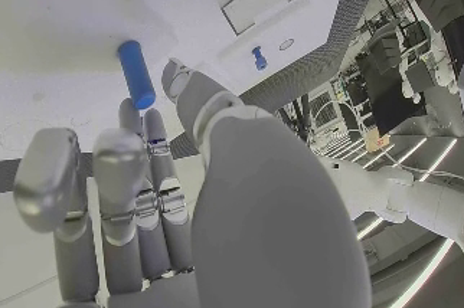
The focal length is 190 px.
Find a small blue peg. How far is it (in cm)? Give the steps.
Location: (136, 74)
Endpoints: (126, 41), (147, 108)
Apparent span = √((147 − 126)² + (108 − 41)²) = 70 px
Actual span ≈ 4.7 cm
Depth = focal length × actual span / apparent span = 190 × 4.7 / 70 = 12.8 cm
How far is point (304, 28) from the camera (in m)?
0.210
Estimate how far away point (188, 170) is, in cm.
114.8
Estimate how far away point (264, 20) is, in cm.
17.0
